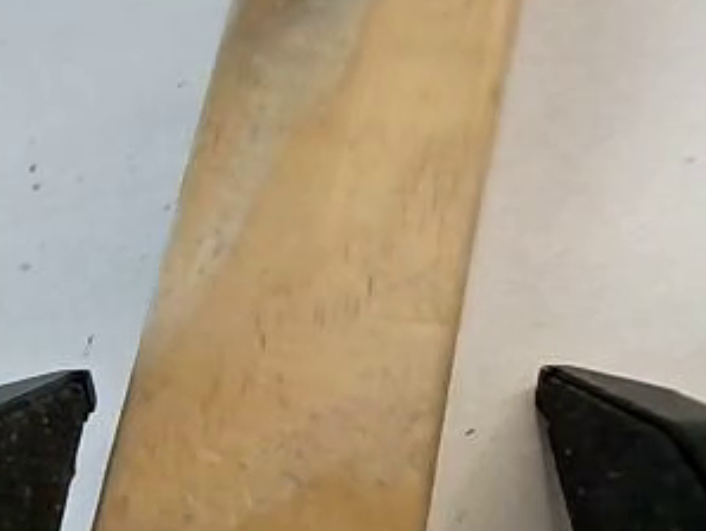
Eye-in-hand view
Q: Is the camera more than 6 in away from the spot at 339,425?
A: No.
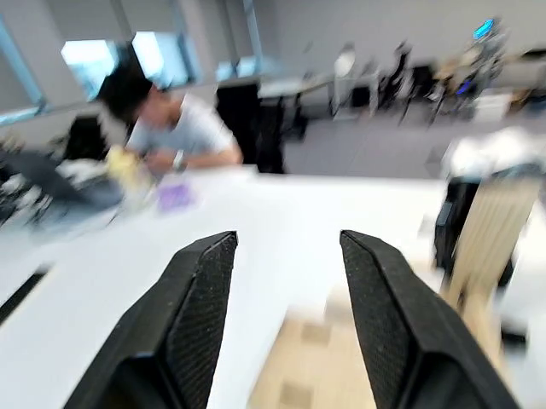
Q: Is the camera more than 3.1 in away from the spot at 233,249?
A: Yes.
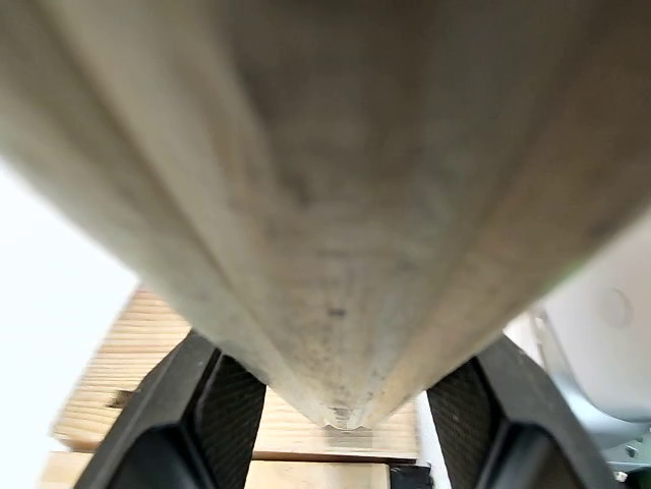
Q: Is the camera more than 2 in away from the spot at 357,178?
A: No.
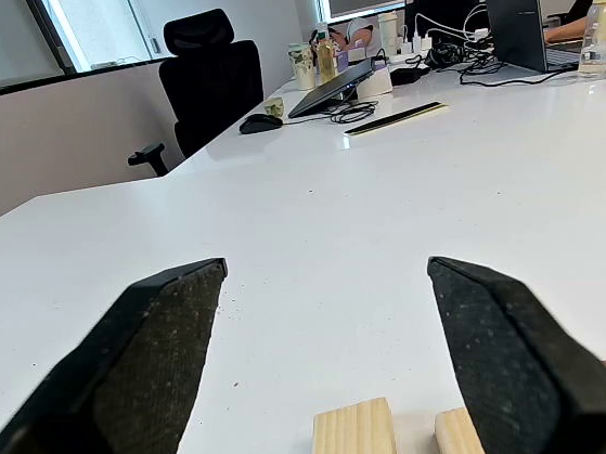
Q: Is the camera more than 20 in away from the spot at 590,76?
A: Yes.
